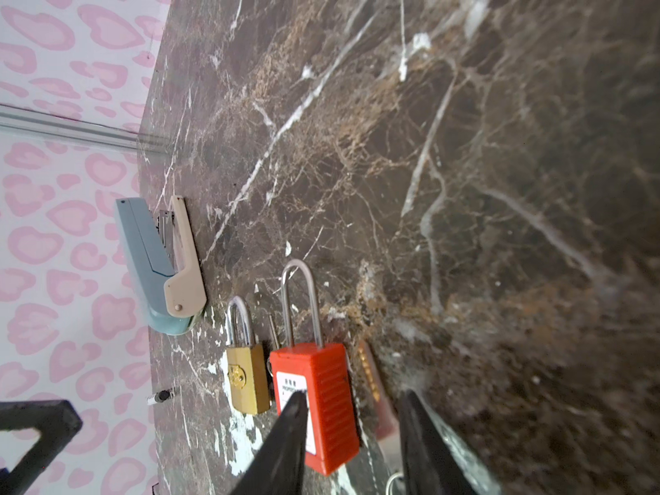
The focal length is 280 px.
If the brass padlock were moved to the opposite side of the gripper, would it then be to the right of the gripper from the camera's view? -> Yes
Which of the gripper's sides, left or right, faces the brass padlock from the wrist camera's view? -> Left
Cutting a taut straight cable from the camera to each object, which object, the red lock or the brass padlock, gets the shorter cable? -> The red lock
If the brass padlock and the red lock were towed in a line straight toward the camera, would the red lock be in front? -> Yes
